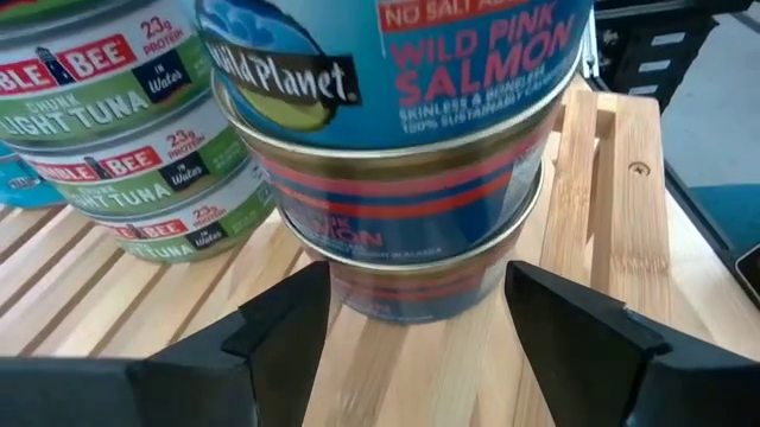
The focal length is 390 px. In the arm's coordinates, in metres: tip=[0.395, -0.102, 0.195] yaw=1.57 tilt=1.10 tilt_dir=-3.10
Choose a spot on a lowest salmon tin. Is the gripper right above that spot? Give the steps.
Lowest salmon tin: pixel (410, 254)
Where the gripper would land: (418, 284)
Offset right in the image ≈ -0.002 m
Offset up in the image ≈ -0.003 m
Image right, in the arm's axes = (cos(yaw), sin(yaw)) = (cos(1.57), sin(1.57)) = (0.001, 1.000)
Image up, in the arm's axes = (-sin(yaw), cos(yaw)) = (-1.000, 0.001)
Move = offset right × image right + offset up × image up = -0.002 × (0.001, 1.000) + (-0.003) × (-1.000, 0.001) = (0.003, -0.002) m
Goal = tip + move = (0.395, -0.102) + (0.003, -0.002) = (0.398, -0.104) m
Length of the move = √(0.003² + (-0.002)²) = 0.004 m
Lined up (within 0.02 m)? 0.004 < 0.02, so yes
